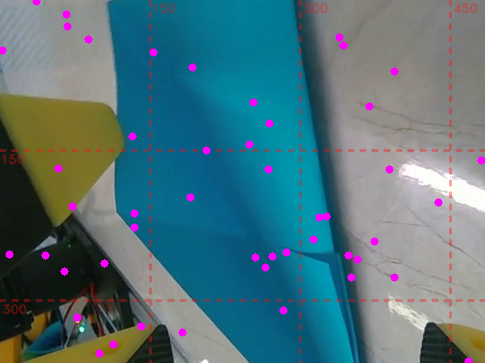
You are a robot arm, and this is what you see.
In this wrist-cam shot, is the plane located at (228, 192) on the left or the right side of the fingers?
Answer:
Left.
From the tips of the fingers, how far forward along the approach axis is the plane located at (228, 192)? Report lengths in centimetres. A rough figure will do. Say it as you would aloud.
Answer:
Eight centimetres.
